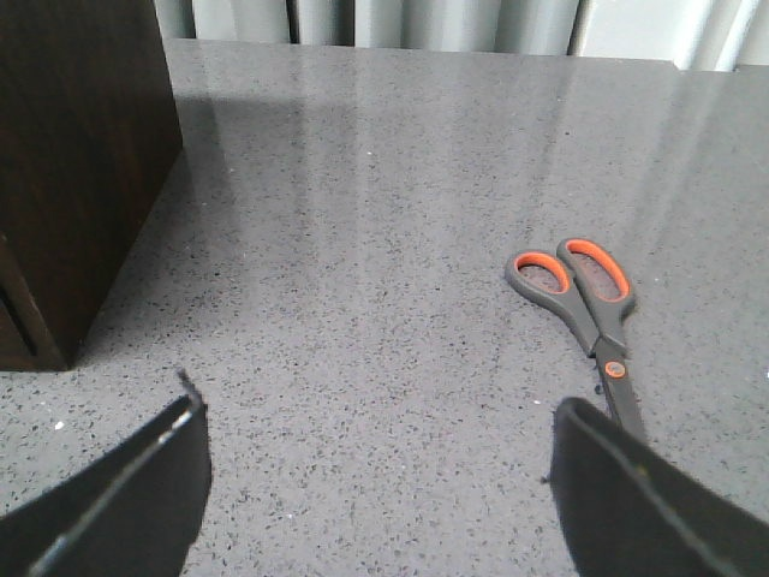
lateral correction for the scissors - Right.
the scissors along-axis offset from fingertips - 233 millimetres.
